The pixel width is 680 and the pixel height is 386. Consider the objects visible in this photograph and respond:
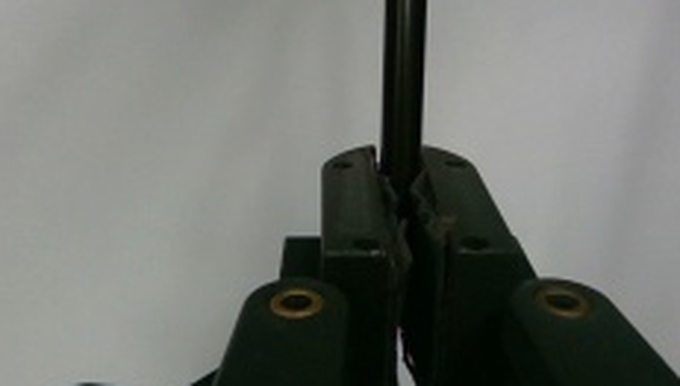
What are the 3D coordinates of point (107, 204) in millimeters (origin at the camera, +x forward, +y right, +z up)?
(203, -74, -4)

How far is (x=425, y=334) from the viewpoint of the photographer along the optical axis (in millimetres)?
86

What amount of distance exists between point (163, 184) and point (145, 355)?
5.5cm

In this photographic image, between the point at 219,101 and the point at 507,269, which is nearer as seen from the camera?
the point at 507,269

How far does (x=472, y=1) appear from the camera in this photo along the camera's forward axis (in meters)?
0.223

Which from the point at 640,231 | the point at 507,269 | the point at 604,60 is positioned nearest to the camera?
the point at 507,269

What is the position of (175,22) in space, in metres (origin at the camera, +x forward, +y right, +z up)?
(0.239, -0.062, 0.065)

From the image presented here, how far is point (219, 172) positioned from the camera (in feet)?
0.665

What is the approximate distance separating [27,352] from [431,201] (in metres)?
0.142

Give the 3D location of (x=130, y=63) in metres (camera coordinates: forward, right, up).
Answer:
(0.231, -0.077, 0.048)

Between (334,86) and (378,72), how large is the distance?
0.61 inches

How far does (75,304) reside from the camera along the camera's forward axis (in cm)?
18.7

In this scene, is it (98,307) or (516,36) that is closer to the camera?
(98,307)

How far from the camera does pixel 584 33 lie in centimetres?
20.9

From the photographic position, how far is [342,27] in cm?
22.5

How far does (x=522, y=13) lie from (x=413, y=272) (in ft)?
0.506

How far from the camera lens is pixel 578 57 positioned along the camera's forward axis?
0.205 metres

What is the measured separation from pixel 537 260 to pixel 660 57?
0.269 ft

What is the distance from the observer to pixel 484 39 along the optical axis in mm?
214

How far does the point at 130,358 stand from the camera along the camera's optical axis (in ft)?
0.580

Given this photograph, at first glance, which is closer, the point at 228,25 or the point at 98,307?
the point at 98,307

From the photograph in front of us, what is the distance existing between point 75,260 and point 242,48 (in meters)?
0.092

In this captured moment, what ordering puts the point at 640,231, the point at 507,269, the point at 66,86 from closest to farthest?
the point at 507,269 → the point at 640,231 → the point at 66,86
